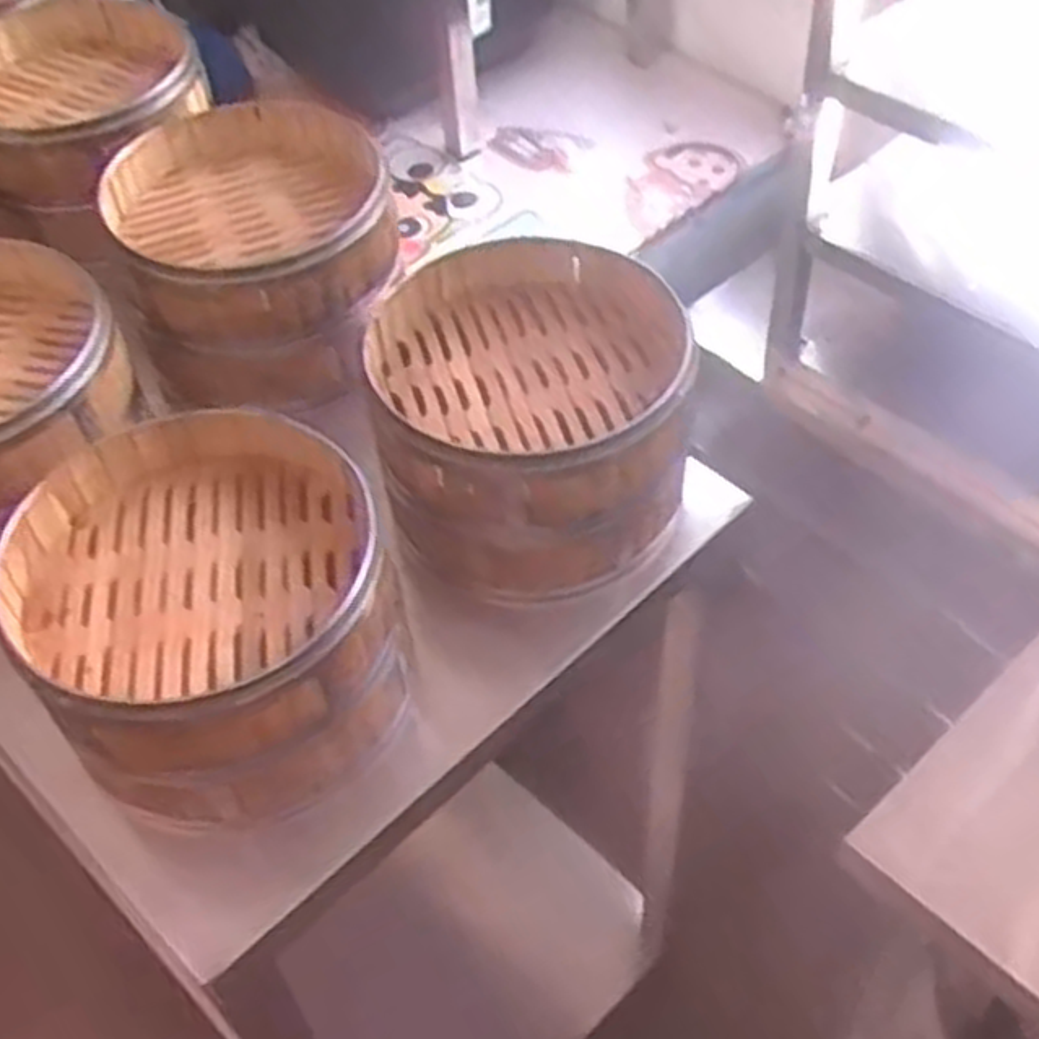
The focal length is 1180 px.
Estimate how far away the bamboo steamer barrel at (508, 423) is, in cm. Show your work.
Edge pixels: (525, 238), (525, 606)
Real span ≈ 24.7 cm
Span in the image = 606 - 238 = 368 px
Distance from the camera = focal length · real span / span in the image = 1180 · 24.7 / 368 = 79.2 cm
